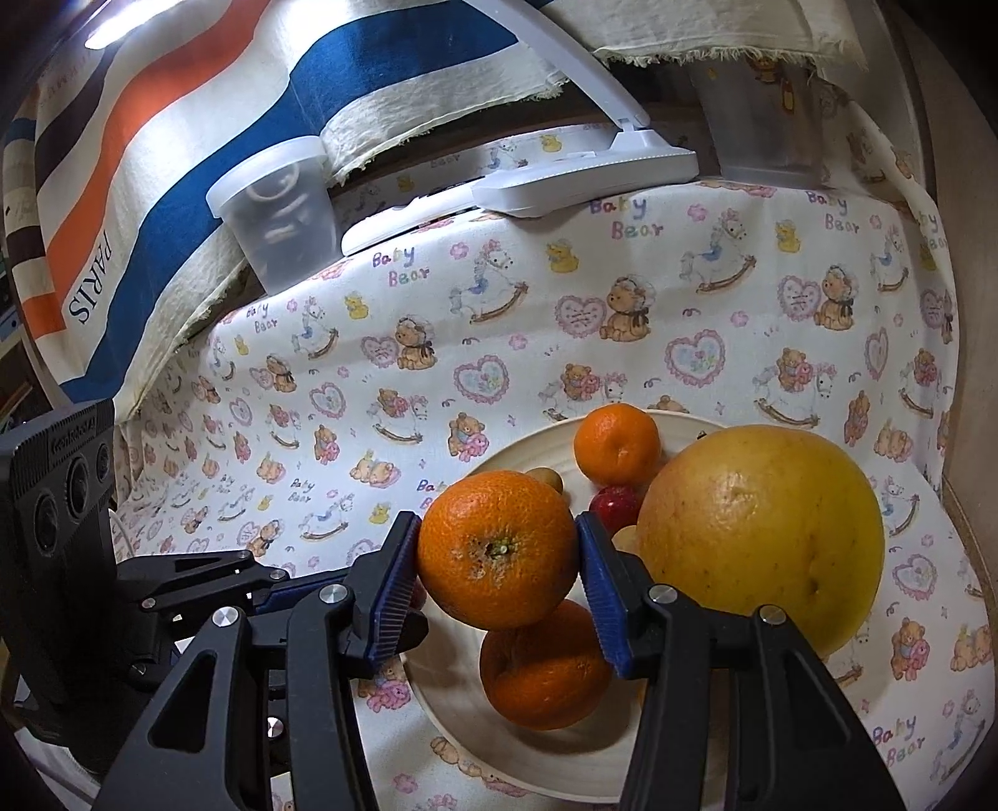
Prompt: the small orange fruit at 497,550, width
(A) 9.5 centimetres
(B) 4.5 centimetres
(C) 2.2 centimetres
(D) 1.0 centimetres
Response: (B) 4.5 centimetres

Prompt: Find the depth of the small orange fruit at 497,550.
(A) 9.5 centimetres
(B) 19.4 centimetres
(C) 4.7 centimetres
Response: (A) 9.5 centimetres

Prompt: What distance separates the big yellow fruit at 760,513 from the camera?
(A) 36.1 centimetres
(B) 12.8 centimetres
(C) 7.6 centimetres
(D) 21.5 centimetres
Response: (C) 7.6 centimetres

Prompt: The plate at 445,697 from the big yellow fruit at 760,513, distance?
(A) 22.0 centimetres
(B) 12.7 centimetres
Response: (B) 12.7 centimetres

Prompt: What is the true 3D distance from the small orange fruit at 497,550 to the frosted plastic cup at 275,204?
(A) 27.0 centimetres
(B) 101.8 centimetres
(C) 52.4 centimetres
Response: (A) 27.0 centimetres

